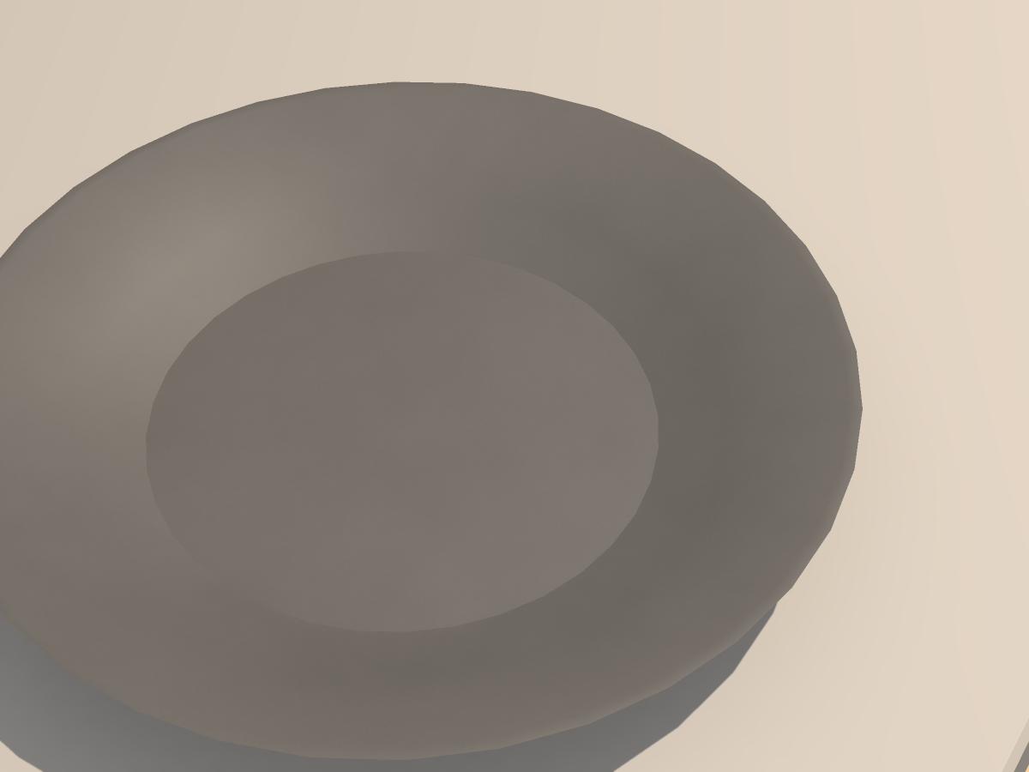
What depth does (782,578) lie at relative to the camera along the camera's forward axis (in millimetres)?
445

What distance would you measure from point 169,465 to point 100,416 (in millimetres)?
22

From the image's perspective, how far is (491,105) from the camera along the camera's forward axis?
1.835 feet

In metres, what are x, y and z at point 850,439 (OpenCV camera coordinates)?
(0.077, 0.012, 0.472)

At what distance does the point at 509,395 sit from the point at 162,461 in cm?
8.7

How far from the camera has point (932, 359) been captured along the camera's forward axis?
52.3 centimetres

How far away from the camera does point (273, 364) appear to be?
1.699 feet

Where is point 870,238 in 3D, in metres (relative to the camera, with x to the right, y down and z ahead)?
(0.096, -0.040, 0.555)

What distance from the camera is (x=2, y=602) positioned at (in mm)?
442

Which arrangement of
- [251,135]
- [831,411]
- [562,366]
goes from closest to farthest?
1. [831,411]
2. [562,366]
3. [251,135]

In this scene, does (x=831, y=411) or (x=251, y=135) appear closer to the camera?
(x=831, y=411)

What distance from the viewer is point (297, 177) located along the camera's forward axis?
0.552 meters

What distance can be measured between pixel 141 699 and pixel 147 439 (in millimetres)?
93

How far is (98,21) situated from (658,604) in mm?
282

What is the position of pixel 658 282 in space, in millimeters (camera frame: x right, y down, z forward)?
(37, -27, 529)

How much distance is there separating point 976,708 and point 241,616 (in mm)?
164

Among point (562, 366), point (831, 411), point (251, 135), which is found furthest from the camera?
point (251, 135)

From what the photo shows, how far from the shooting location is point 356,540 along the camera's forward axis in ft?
1.570

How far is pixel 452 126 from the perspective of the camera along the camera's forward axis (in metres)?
0.559

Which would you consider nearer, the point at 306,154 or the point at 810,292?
the point at 810,292

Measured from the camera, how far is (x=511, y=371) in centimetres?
51.6

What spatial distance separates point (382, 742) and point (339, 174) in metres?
0.189
